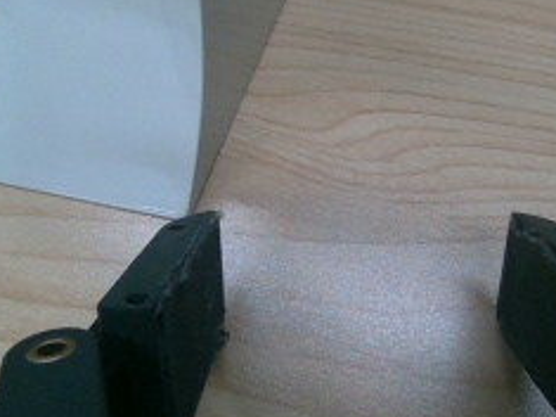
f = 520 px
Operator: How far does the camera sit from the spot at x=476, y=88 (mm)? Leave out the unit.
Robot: 137
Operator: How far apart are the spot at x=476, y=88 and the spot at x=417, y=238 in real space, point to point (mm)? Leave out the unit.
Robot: 50
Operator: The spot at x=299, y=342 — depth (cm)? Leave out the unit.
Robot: 10.4
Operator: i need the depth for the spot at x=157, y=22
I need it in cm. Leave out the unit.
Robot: 15.7
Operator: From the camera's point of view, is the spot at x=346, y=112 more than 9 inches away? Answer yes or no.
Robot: no
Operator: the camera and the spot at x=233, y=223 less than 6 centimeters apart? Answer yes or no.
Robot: no
